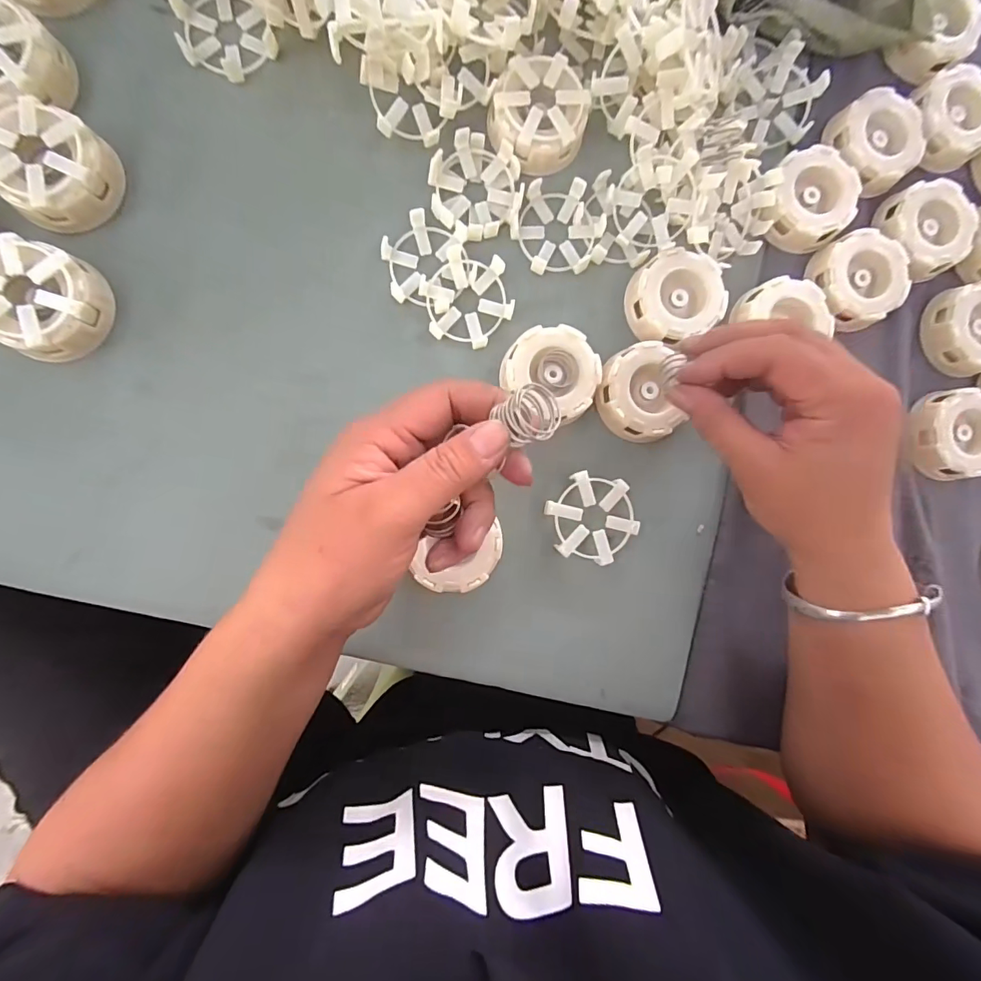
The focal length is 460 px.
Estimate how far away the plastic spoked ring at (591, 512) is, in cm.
30.6
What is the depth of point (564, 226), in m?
0.30
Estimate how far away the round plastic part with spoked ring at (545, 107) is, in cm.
29.5
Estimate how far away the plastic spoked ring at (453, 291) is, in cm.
29.9
